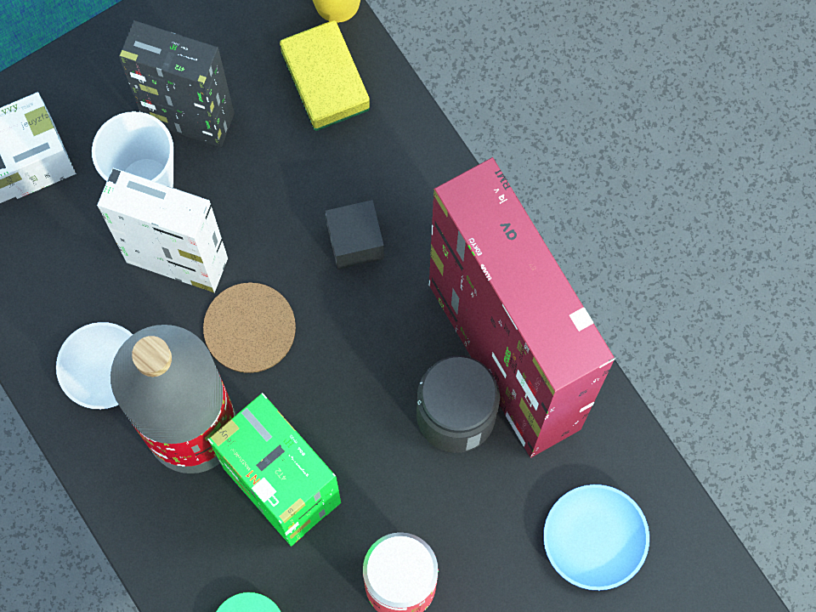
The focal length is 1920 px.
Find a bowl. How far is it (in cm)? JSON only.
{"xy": [596, 537], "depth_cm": 180.5}
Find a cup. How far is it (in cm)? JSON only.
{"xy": [135, 148], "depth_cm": 187.3}
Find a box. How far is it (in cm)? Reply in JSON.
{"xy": [178, 82], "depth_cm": 175.7}
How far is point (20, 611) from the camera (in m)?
2.572
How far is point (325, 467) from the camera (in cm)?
166.9
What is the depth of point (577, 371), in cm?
153.7
